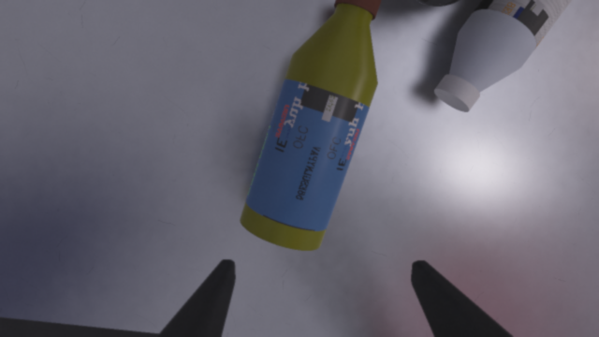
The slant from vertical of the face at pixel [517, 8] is 64 degrees.
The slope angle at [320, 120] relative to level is 7 degrees.
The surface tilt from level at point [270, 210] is 30 degrees.
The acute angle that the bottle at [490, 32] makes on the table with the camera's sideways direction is 54 degrees.
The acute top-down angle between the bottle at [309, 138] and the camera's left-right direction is 71 degrees.
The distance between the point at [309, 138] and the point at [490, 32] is 5.7 inches.
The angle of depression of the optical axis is 78 degrees.
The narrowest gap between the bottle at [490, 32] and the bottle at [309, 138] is 1.9 inches.
